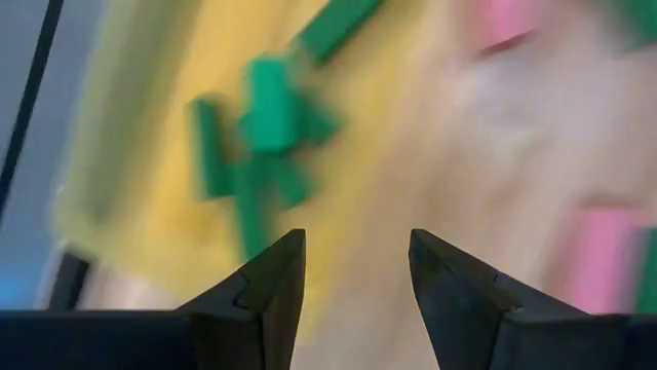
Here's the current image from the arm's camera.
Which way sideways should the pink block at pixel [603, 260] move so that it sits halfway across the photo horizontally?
left
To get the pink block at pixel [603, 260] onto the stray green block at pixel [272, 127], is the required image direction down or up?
up
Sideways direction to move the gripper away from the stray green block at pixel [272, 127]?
right
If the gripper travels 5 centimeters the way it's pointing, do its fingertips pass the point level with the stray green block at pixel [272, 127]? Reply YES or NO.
NO
